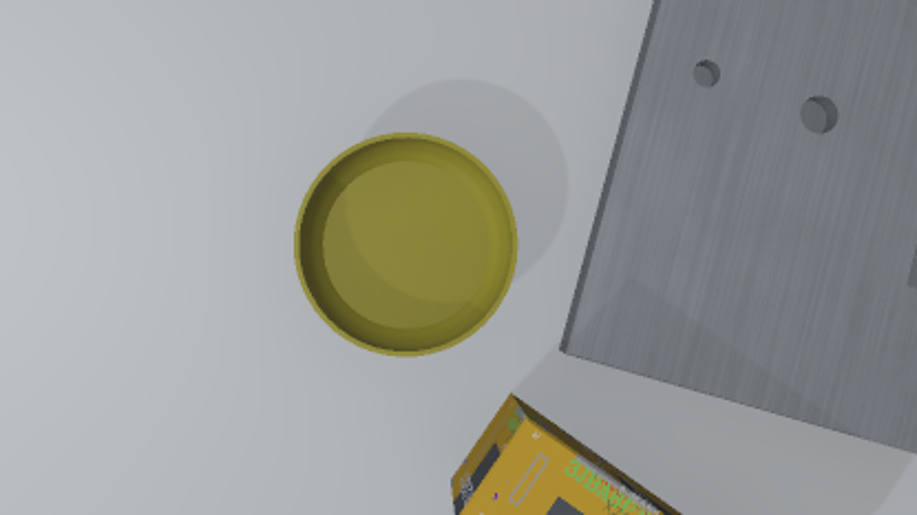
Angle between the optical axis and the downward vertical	2°
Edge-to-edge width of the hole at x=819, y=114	1.2 centimetres
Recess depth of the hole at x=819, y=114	0.8 centimetres
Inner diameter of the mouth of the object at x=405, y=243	6.5 centimetres
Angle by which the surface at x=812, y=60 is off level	0°
